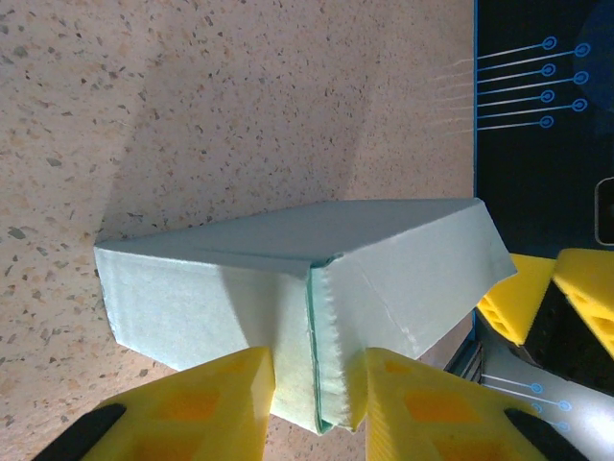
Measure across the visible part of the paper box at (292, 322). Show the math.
Physical size ~ 15.2 cm
Edges: (138, 351), (489, 287)
Size in pixels = sqrt((489 - 138)**2 + (351 - 287)**2) = 357 px
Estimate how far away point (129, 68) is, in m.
0.146
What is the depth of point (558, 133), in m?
0.541
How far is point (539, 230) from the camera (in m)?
0.573
